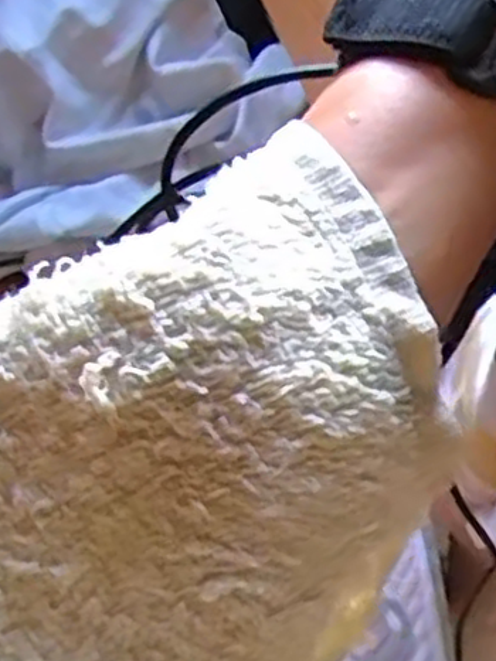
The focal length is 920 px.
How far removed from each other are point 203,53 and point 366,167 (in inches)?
29.48

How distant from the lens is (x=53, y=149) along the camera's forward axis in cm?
91.8

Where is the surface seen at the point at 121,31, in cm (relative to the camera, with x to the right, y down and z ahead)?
(-12.5, -29.7, 90.6)

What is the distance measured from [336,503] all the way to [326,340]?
34 millimetres

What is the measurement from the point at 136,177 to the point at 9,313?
0.734 m

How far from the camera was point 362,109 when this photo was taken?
0.223 meters

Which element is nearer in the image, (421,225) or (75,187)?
(421,225)

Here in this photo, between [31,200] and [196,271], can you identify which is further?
[31,200]

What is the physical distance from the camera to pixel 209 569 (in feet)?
0.637

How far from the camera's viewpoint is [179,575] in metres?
0.196

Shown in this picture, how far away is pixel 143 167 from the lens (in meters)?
0.921

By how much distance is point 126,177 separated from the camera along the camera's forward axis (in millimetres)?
914

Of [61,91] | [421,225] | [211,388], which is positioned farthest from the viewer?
[61,91]

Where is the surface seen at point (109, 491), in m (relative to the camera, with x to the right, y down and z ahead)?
(-0.028, 0.033, 0.196)

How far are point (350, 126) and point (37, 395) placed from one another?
0.316ft

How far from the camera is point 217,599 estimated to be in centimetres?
19.3

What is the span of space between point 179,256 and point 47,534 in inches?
2.49

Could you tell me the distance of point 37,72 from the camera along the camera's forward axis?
91.3 centimetres

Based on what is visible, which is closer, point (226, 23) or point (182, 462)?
point (182, 462)

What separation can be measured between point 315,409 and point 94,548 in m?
0.054

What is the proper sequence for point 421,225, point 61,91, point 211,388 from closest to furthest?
1. point 211,388
2. point 421,225
3. point 61,91

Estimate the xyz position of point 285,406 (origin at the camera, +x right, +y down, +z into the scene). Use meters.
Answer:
(0.008, 0.015, 0.192)

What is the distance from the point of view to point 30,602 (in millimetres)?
198
